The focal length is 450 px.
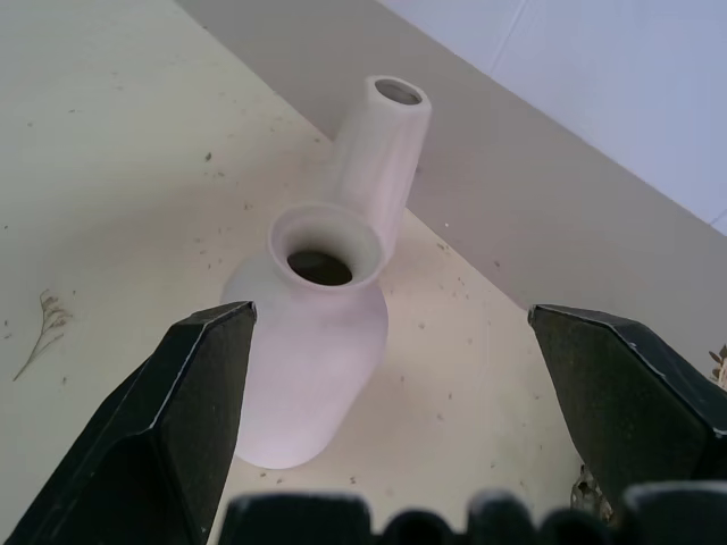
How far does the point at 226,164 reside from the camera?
407 mm

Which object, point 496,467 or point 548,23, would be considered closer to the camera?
point 496,467

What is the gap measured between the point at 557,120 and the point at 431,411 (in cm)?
54.9

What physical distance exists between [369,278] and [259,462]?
136 millimetres

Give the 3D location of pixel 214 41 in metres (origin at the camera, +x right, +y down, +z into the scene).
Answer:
(-0.179, -0.283, 0.550)

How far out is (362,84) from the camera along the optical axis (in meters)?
0.271

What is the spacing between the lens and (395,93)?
0.912 feet

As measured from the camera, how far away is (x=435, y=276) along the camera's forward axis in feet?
1.276

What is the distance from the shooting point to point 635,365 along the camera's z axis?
0.225 feet

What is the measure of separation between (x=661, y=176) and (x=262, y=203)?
54.5 centimetres

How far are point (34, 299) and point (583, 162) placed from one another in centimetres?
66.5

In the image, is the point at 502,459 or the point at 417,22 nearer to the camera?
the point at 502,459

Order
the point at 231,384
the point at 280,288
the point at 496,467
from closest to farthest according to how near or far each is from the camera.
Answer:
the point at 231,384, the point at 280,288, the point at 496,467

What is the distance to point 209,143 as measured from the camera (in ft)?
1.375

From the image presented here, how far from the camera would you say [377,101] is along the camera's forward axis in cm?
25.7

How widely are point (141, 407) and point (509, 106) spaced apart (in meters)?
0.757

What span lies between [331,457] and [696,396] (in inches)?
8.90

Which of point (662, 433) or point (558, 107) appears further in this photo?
point (558, 107)

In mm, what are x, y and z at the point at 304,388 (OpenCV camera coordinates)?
(-23, 49, 188)

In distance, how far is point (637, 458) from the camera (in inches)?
2.70

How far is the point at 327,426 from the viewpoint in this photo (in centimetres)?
22.4

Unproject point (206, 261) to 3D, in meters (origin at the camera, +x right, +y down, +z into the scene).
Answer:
(-0.112, -0.007, 0.328)

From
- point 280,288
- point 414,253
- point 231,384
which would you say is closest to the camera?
point 231,384
